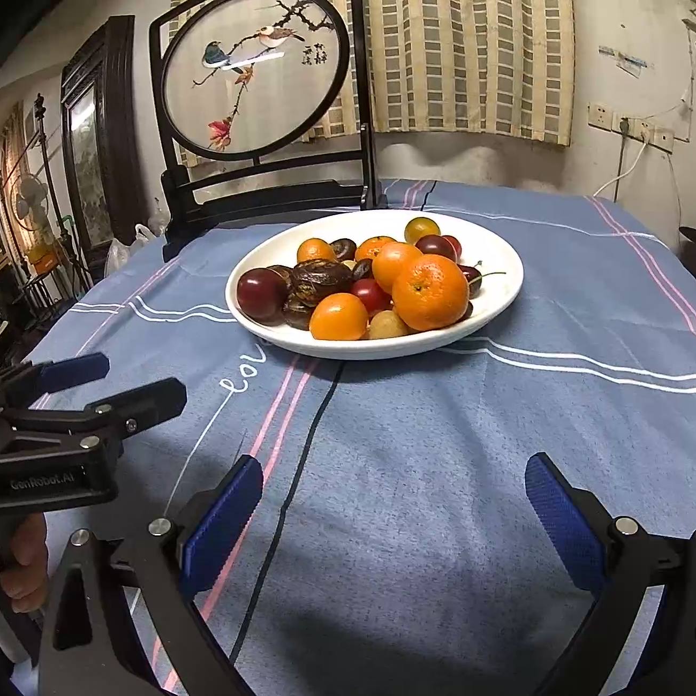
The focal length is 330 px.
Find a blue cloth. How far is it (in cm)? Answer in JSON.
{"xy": [415, 574], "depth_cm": 12.1}
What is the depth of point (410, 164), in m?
0.957
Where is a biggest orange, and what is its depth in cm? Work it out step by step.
Location: (430, 290)
Edge pixels: (401, 318), (460, 270)
Apparent size = sqrt((460 - 401)**2 + (318 - 270)**2) = 76 px
Real size ~ 4.4 cm
Depth = focal length * real size / apparent size = 330 * 4.4 / 76 = 19.1 cm
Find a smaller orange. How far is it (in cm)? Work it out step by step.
Location: (340, 317)
Edge pixels: (311, 316), (368, 316)
Apparent size = 368 - 311 = 57 px
Real size ~ 3.7 cm
Depth = focal length * real size / apparent size = 330 * 3.7 / 57 = 21.4 cm
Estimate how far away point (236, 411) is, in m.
0.193
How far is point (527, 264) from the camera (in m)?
0.319
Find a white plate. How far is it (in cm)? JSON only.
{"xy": [480, 245], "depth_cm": 30.6}
